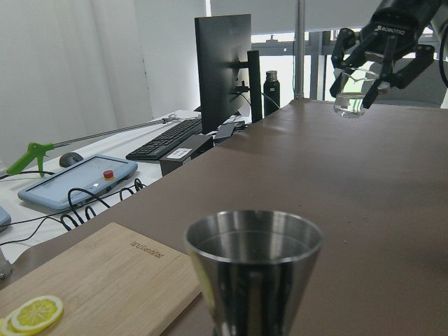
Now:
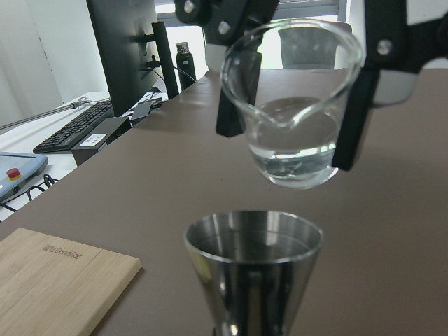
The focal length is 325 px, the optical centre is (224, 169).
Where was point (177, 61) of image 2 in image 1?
[264, 88]
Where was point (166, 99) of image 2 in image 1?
[249, 122]
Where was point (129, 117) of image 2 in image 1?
[213, 136]
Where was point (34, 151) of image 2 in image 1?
[127, 157]
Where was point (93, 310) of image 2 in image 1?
[169, 308]
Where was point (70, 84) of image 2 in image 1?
[161, 102]
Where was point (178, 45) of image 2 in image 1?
[267, 73]
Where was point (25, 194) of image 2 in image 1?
[117, 193]
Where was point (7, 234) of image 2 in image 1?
[101, 226]
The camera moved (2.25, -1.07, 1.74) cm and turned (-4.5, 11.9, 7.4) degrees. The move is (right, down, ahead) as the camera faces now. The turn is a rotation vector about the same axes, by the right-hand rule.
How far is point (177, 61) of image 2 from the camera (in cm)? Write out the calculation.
Same point in image 1: (264, 88)
Lens distortion: small
Corrected for the turn = (264, 88) rotated by (4.5, -11.9, -7.4) degrees = (184, 60)
Shift in x = 184 - 177 = 7 px, too small to triangulate
Depth ≈ 128.1 cm
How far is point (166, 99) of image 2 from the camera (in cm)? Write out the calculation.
Same point in image 1: (249, 122)
Lens distortion: small
Corrected for the turn = (249, 122) rotated by (4.5, -11.9, -7.4) degrees = (173, 97)
Shift in x = 173 - 166 = 7 px, too small to triangulate
Depth ≈ 133.3 cm
